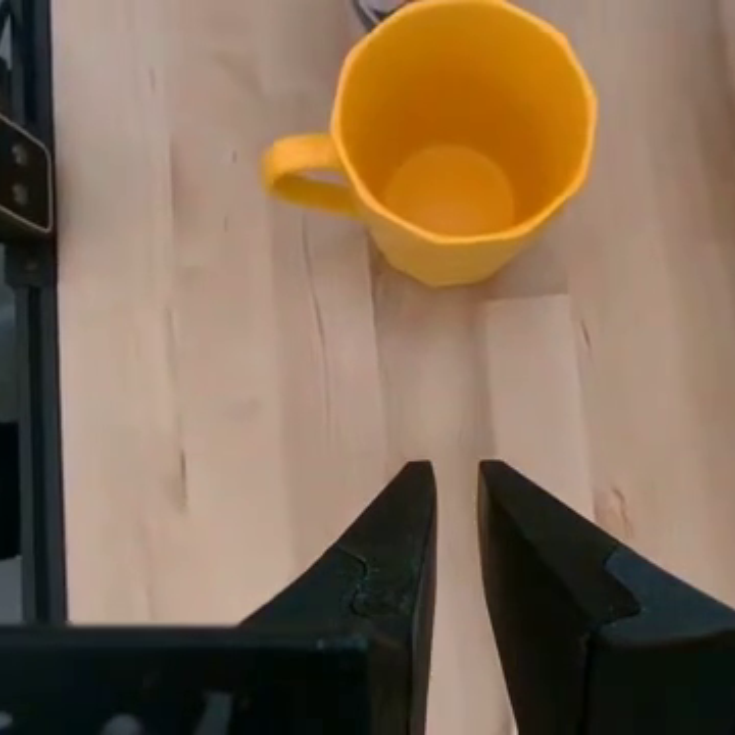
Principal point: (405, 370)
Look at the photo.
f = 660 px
Using a camera-centered coordinate system with x right, y down, z forward, where is the handle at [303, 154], in centimetres?
Answer:
(-3.4, -7.8, 23.6)
quick one: x, y, z of the mug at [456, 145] from the camera in centimetres? axes x right, y down, z forward.
Answer:
(2.7, -10.7, 31.1)
